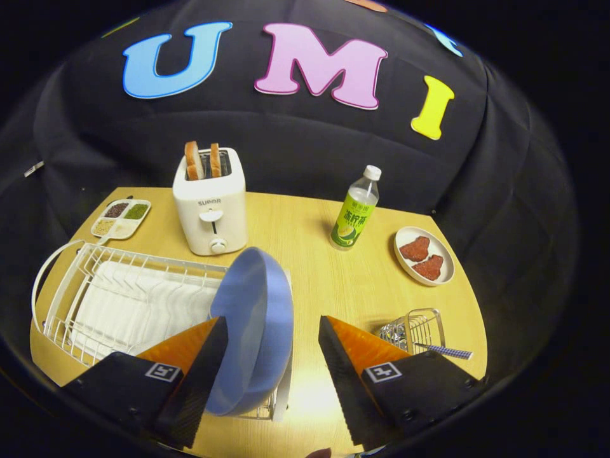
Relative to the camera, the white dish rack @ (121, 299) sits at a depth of 0.240 m.
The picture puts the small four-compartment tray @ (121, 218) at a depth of 0.372 m.
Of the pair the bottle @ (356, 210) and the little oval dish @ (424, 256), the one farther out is the little oval dish.
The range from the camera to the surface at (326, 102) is 0.456 m.
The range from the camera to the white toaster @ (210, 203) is 0.297 m.
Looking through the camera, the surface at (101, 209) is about 0.388 m away.
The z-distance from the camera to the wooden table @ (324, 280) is 0.395 m.
